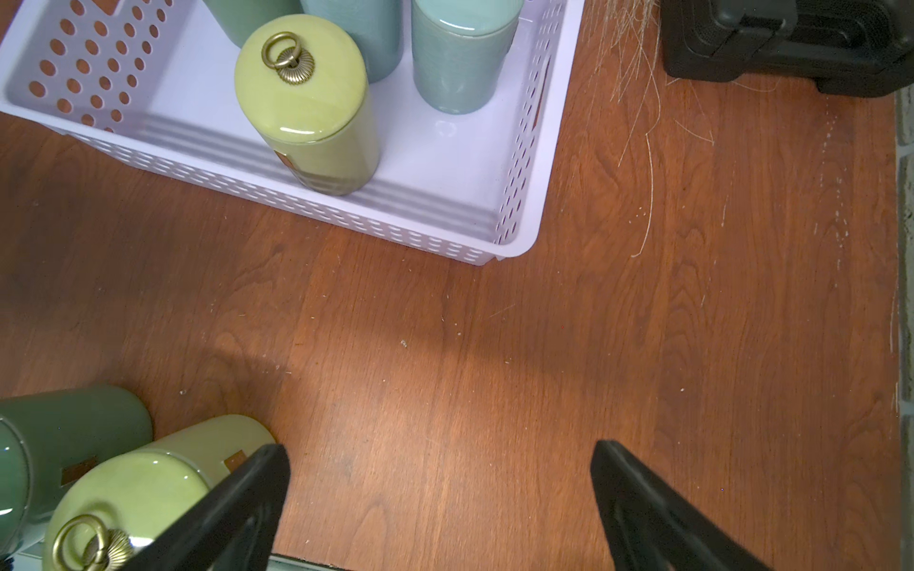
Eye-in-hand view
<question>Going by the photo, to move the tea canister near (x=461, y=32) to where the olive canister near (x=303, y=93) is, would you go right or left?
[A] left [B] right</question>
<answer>[A]</answer>
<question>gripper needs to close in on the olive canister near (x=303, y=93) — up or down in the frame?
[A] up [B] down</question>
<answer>[A]</answer>
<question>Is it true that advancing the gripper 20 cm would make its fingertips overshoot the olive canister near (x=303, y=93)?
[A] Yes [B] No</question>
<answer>[A]</answer>
